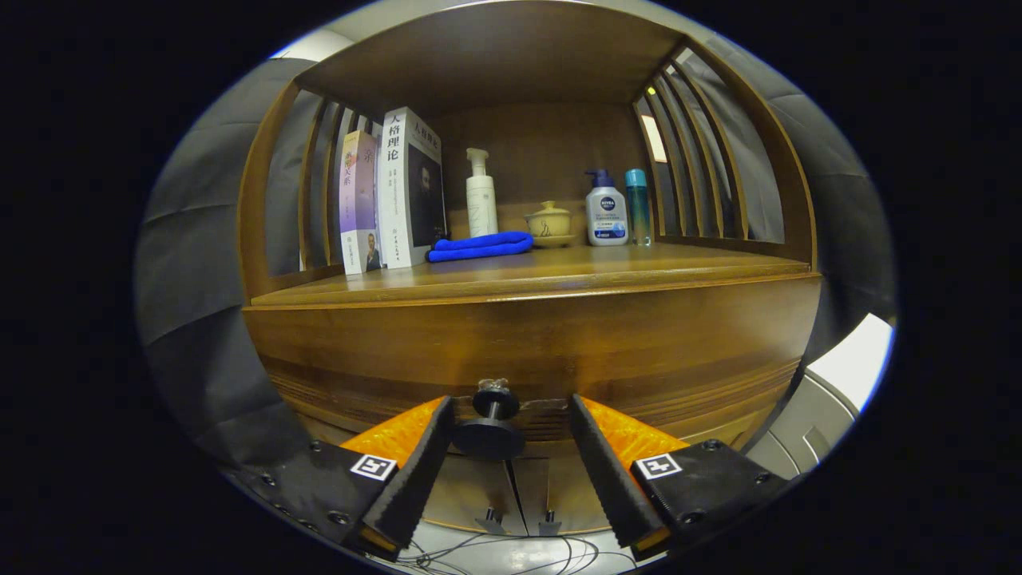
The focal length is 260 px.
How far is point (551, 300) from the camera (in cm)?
12.9
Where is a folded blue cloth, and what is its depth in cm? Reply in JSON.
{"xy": [479, 246], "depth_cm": 32.9}
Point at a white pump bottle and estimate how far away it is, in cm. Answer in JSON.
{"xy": [481, 196], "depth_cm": 36.5}
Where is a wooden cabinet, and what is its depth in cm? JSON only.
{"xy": [335, 351], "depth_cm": 15.1}
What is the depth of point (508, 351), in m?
0.138
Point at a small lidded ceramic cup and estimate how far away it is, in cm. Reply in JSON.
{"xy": [548, 221], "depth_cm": 37.3}
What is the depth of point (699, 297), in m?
0.121
